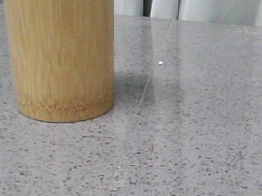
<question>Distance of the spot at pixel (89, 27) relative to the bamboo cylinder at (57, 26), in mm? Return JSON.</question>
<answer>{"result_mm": 22}</answer>
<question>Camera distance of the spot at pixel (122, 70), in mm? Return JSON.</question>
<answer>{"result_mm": 462}</answer>
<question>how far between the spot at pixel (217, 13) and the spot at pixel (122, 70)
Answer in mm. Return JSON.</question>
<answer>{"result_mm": 272}</answer>
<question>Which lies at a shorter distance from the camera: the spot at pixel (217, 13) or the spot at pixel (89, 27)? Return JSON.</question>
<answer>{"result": "spot at pixel (89, 27)"}</answer>
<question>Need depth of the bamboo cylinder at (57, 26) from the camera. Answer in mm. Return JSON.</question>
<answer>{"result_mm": 317}</answer>
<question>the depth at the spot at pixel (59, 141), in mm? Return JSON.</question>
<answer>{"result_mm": 324}</answer>
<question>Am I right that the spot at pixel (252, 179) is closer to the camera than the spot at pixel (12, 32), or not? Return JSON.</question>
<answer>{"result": true}</answer>
